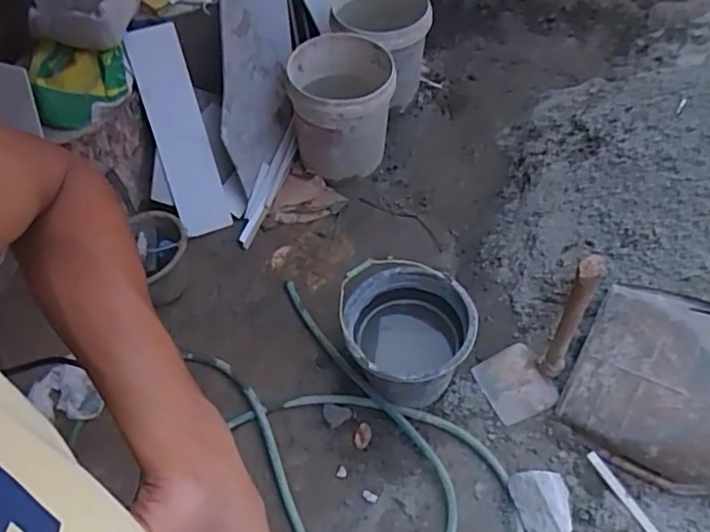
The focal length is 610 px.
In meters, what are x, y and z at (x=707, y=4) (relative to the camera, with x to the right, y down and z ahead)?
(1.145, -0.850, 2.051)

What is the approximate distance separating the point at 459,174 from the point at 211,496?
161.8 cm

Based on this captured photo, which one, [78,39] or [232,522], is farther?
[78,39]

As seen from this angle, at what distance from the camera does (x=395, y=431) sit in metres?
1.427

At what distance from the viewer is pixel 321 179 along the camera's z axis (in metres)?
1.859

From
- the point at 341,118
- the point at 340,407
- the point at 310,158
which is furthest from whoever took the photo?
the point at 310,158

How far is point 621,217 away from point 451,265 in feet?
1.471

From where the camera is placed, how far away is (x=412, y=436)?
4.650 ft

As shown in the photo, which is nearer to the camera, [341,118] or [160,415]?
[160,415]

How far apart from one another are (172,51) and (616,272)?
125.1 cm

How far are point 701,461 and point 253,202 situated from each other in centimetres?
127.9

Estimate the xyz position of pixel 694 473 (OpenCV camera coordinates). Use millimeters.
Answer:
(698, 428, 1289)

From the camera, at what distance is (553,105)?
6.011 feet

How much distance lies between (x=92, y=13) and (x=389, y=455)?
48.82 inches

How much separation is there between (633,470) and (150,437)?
1.266 metres

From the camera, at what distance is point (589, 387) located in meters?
1.398

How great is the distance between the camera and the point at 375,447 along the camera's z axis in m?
1.420

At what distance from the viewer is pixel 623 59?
205.0 centimetres

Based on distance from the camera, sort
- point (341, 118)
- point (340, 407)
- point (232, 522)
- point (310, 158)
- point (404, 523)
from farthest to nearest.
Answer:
1. point (310, 158)
2. point (341, 118)
3. point (340, 407)
4. point (404, 523)
5. point (232, 522)

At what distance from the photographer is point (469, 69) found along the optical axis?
2.101m

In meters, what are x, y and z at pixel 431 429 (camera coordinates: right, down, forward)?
(0.178, 0.385, 1.440)

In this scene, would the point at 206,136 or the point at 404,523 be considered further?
the point at 206,136

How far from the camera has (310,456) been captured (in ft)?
4.673
